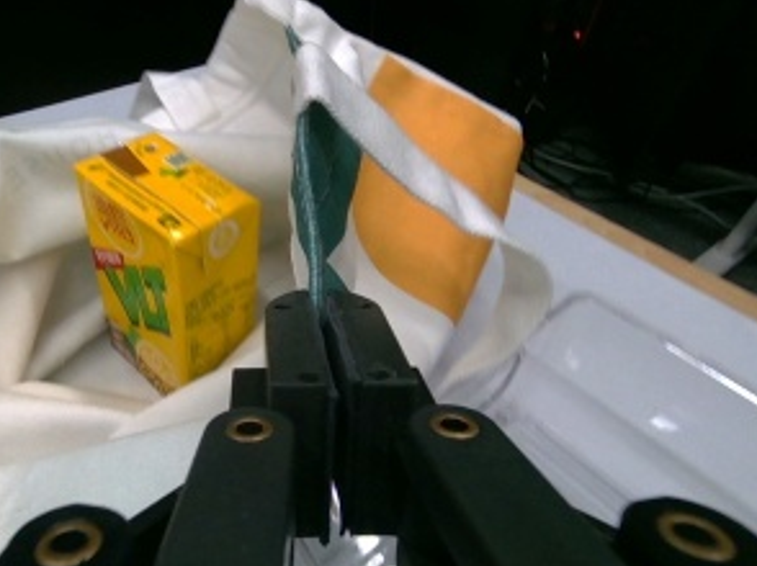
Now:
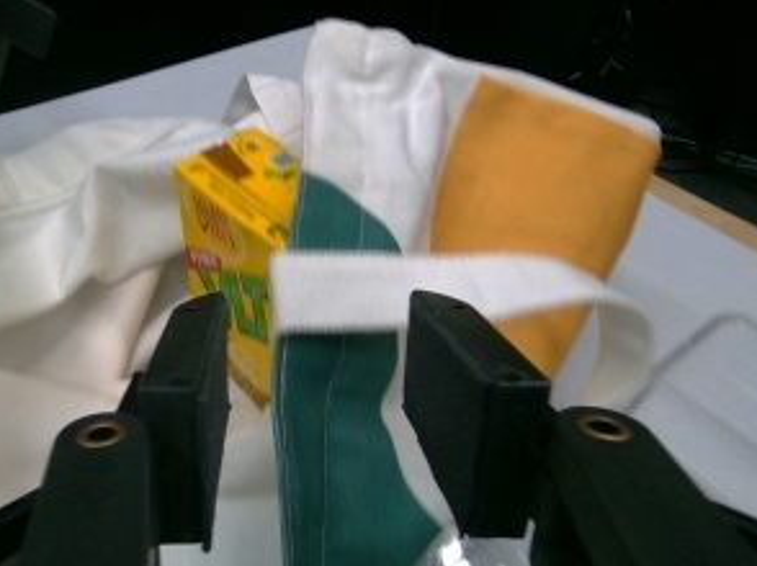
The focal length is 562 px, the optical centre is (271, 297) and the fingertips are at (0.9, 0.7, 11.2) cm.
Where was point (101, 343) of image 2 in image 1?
out of view
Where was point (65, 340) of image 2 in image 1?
out of view
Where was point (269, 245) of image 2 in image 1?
[161, 235]
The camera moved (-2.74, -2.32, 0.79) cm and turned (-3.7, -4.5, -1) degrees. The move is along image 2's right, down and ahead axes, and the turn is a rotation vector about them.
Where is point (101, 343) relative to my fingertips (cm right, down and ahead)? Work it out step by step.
Same point in image 1: out of view, so can't triangulate
Estimated depth ≈ 25.6 cm
Right of the camera = (x - centre x) · depth / focal length = (101 - 271) · 25.6 / 562 = -7.7 cm
Down from the camera = (y - centre y) · depth / focal length = (343 - 297) · 25.6 / 562 = 2.1 cm
Offset = (right, down, depth) - fingertips = (-7.7, 2.1, 25.6) - (0.9, 0.7, 11.2) = (-8.6, 1.4, 14.4) cm
Between the fingers? no
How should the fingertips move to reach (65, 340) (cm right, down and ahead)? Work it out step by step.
Same point in image 1: out of view, so can't triangulate
Estimated depth ≈ 25.5 cm
Right of the camera = (x - centre x) · depth / focal length = (65 - 271) · 25.5 / 562 = -9.3 cm
Down from the camera = (y - centre y) · depth / focal length = (340 - 297) · 25.5 / 562 = 2.0 cm
Offset = (right, down, depth) - fingertips = (-9.3, 2.0, 25.5) - (0.9, 0.7, 11.2) = (-10.2, 1.3, 14.3) cm
Between the fingers? no
